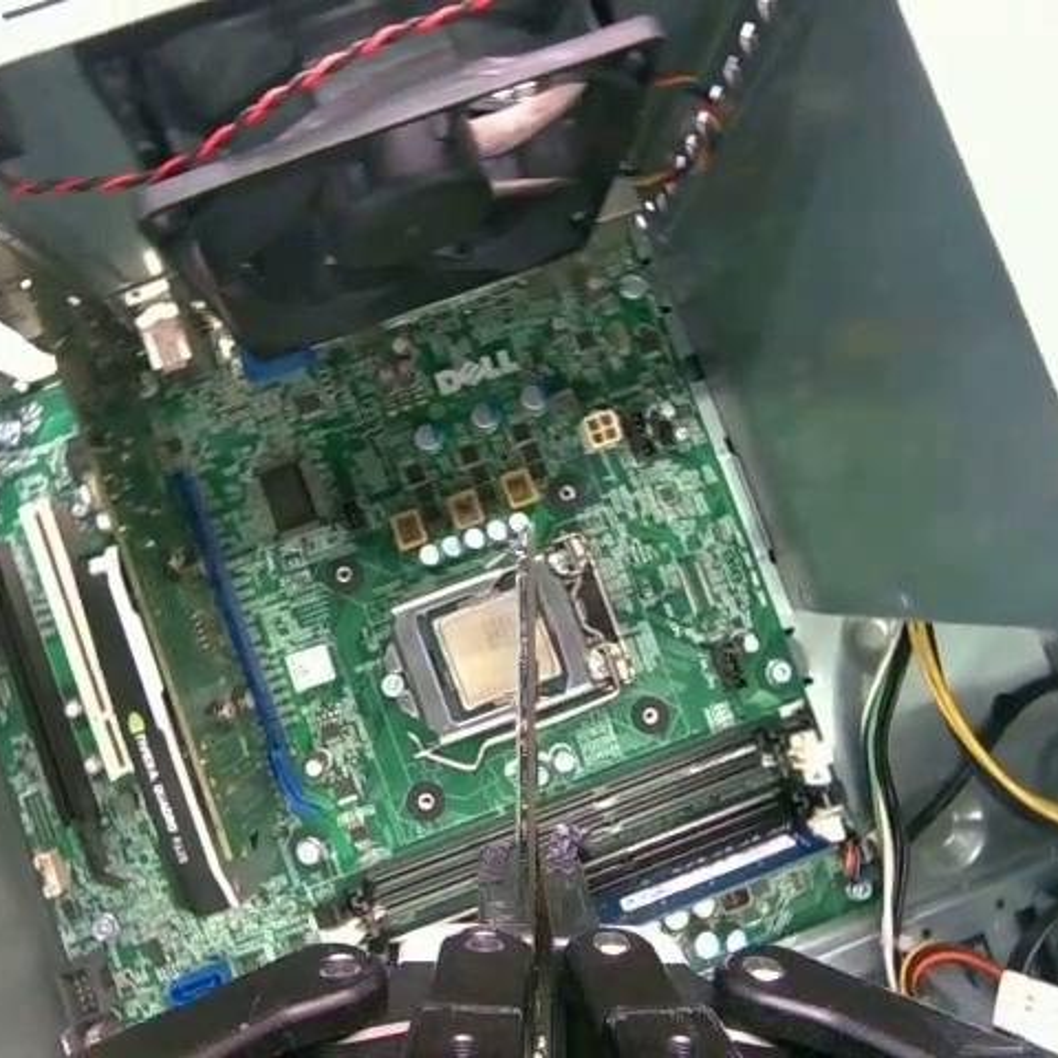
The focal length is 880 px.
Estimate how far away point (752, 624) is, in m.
0.28
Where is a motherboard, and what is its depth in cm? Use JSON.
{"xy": [225, 571], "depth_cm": 26.9}
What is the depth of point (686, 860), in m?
0.26
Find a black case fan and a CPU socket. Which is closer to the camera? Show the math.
Black case fan: pixel (426, 186), depth ≈ 16.8 cm
CPU socket: pixel (450, 651), depth ≈ 26.8 cm
Comparison: 16.8 < 26.8
Closer to the camera: black case fan
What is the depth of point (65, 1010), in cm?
25.7
